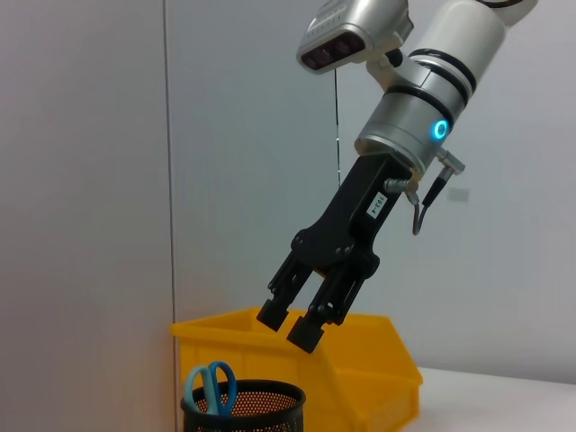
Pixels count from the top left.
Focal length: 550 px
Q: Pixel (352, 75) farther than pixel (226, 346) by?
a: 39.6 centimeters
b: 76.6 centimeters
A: a
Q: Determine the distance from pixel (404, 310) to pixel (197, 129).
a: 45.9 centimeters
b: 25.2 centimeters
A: a
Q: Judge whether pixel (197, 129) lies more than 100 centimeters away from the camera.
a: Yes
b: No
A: b
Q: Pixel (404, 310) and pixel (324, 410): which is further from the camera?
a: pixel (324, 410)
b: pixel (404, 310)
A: b
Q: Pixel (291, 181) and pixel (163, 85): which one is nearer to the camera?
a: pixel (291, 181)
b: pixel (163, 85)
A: b
